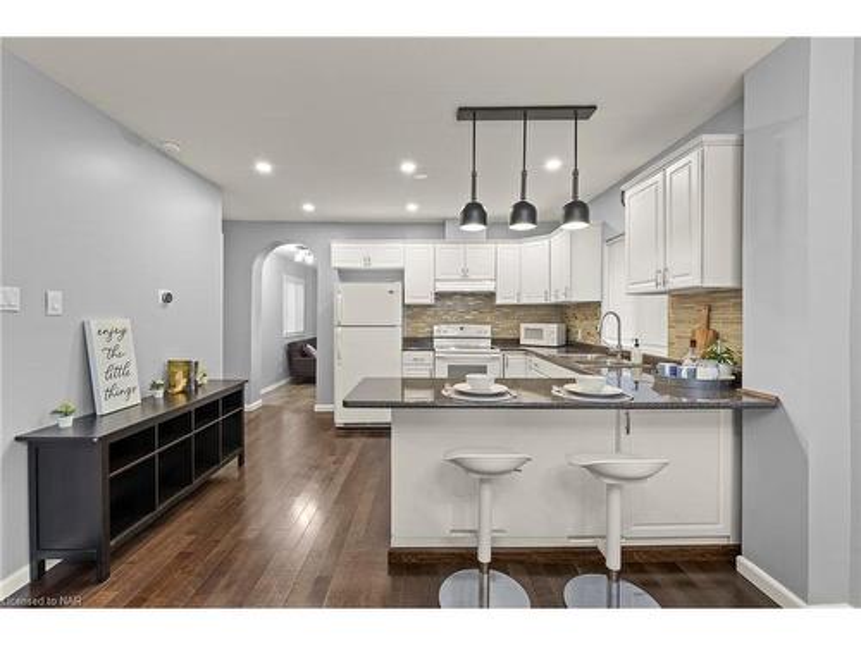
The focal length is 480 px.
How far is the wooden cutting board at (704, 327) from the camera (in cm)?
320.3
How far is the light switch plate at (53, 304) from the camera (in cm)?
258.8
